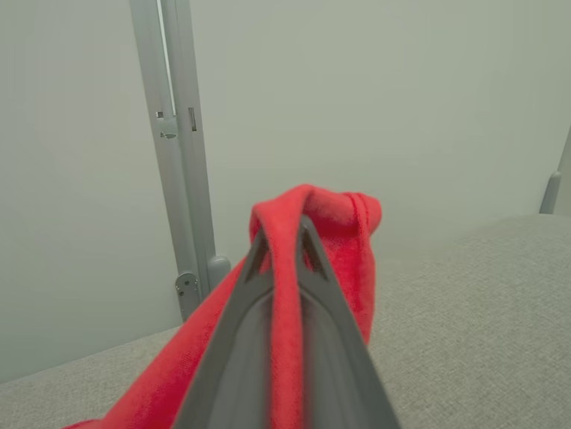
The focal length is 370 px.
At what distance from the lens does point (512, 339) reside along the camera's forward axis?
309 millimetres

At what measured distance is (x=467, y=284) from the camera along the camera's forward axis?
14.60 inches

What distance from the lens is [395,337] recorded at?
0.943 feet

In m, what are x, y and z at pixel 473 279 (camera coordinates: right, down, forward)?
(0.191, 0.066, 0.382)

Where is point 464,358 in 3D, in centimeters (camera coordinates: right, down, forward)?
(13.4, 10.8, 28.0)

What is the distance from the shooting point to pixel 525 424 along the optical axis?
236 millimetres

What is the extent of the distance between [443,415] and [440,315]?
10.6 centimetres

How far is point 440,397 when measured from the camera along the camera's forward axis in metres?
0.244

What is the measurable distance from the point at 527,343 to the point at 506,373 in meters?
0.050

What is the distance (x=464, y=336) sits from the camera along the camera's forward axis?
304mm

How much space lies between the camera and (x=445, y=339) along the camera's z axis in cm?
29.5

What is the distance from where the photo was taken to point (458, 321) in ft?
1.046

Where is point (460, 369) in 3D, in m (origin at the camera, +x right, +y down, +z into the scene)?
(0.126, 0.112, 0.270)

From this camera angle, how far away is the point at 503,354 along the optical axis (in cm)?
29.1
